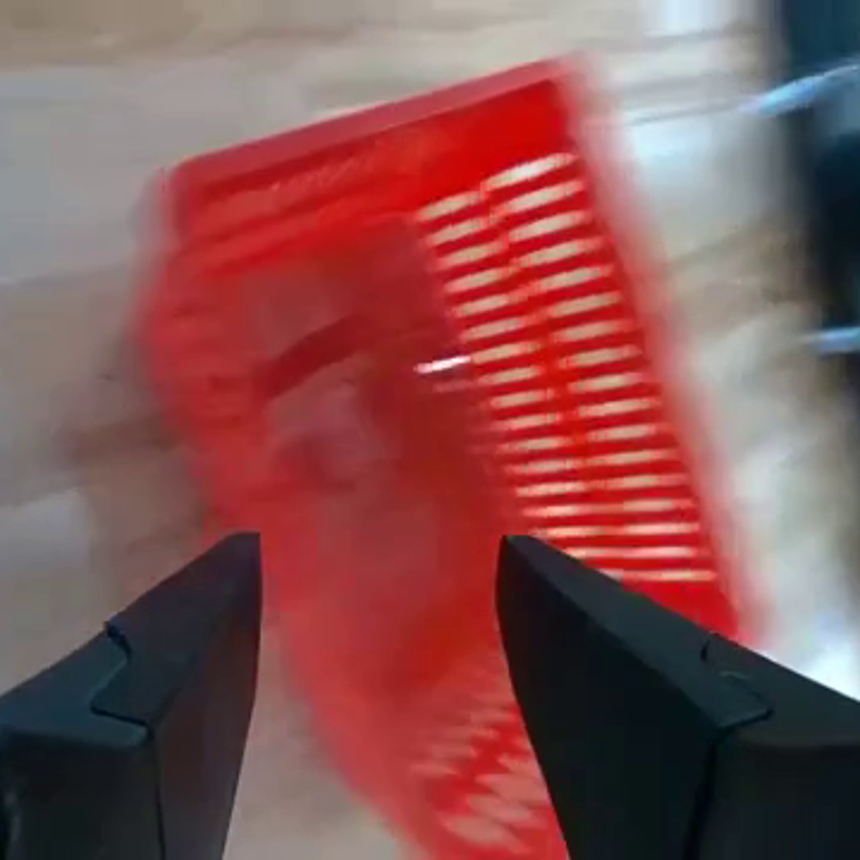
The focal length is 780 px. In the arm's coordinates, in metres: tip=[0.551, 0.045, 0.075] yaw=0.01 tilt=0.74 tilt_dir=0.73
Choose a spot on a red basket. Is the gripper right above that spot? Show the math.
Red basket: at (404, 338)
Where the gripper would land: (165, 556)
Gap right in the picture ~ 0.066 m
Gap up in the picture ~ 0.058 m
Picture right, in the arm's axes = (cos(yaw), sin(yaw)) = (cos(0.01), sin(0.01)) = (1.000, 0.010)
Picture up, in the arm's axes = (-sin(yaw), cos(yaw)) = (-0.010, 1.000)
Move = gap right * picture right + gap up * picture up = 0.066 * (1.000, 0.010) + 0.058 * (-0.010, 1.000) = (0.065, 0.059) m
New position = tip + move = (0.551, 0.045) + (0.065, 0.059) = (0.616, 0.104) m
Length of the move = sqrt(0.065**2 + 0.059**2) = 0.088 m
Lined up (within 0.02 m)? 0.088 >= 0.02, so no
